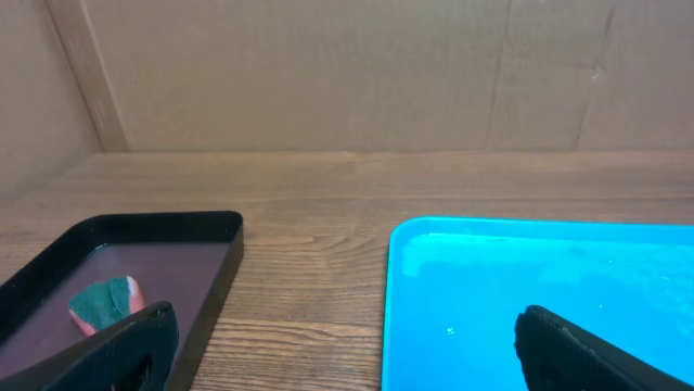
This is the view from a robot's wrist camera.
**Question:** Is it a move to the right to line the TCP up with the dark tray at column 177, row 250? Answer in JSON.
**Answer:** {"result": false}

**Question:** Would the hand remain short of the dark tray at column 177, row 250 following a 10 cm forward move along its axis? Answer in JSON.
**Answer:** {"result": true}

